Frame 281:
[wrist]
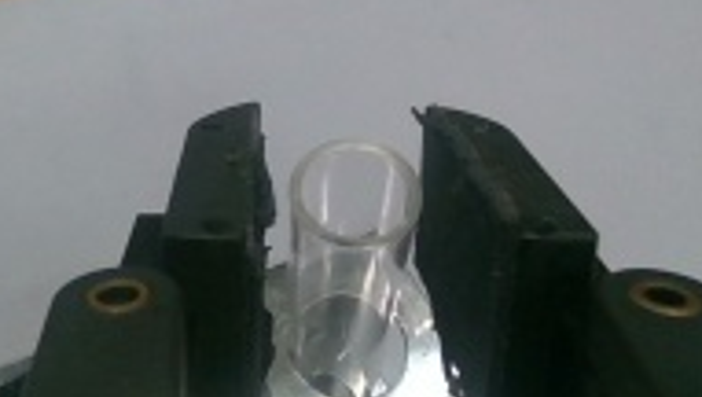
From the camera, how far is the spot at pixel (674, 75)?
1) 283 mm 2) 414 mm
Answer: 1) 283 mm
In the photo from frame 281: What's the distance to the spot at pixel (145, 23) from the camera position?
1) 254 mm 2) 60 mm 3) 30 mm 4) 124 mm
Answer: 1) 254 mm
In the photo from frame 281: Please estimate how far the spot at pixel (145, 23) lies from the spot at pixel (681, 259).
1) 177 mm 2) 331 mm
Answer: 1) 177 mm
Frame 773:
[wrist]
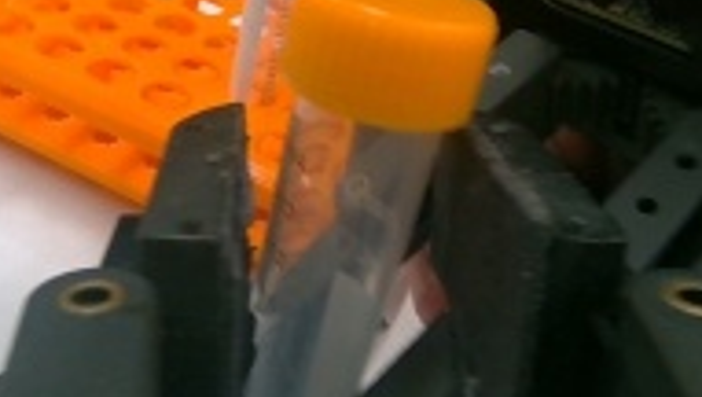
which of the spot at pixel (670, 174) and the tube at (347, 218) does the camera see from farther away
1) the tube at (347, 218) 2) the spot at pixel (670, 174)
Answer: 2) the spot at pixel (670, 174)
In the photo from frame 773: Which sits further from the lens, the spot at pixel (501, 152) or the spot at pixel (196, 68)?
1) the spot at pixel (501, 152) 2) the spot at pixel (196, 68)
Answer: 2) the spot at pixel (196, 68)
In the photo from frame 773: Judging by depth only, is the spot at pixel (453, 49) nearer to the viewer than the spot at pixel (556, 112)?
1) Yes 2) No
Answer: 1) Yes
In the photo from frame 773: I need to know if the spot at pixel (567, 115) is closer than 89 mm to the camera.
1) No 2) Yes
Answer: 1) No
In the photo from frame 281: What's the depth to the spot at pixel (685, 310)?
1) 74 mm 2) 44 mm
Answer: 1) 74 mm
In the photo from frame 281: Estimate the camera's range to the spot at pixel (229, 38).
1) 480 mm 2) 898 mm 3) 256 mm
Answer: 3) 256 mm
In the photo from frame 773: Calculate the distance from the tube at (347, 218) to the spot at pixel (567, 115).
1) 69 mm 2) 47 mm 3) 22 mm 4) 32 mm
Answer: 1) 69 mm
